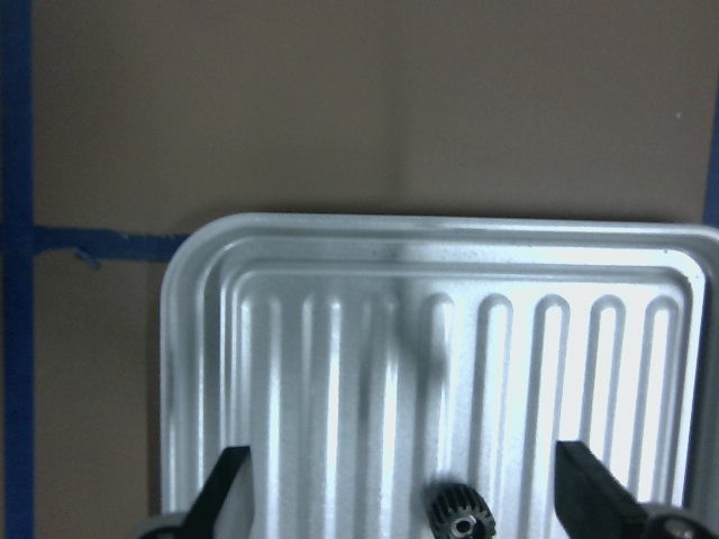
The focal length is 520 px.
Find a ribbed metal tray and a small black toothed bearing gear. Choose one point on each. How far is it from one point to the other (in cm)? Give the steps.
Ribbed metal tray: pixel (385, 356), depth ≈ 18.3 cm
Small black toothed bearing gear: pixel (457, 511), depth ≈ 17.8 cm
Offset across the image ≈ 5.8 cm
Depth offset = 18.3 − 17.8 = 0.5 cm
Total distance = √(offset across the image² + depth offset²) = √(5.8² + 0.5²) = 5.8 cm
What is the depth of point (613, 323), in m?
0.188
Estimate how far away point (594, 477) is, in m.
0.123
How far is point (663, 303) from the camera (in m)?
0.188
